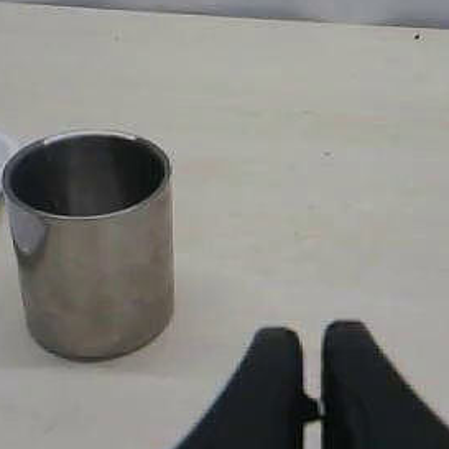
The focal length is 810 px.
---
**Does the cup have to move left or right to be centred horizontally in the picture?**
right

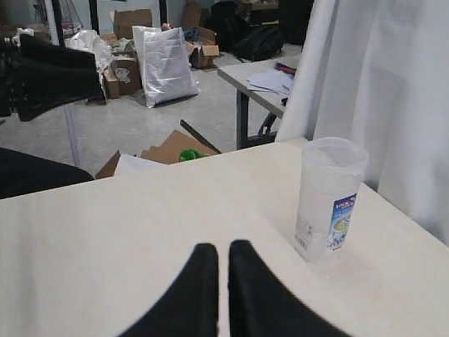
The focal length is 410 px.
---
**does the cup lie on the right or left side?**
right

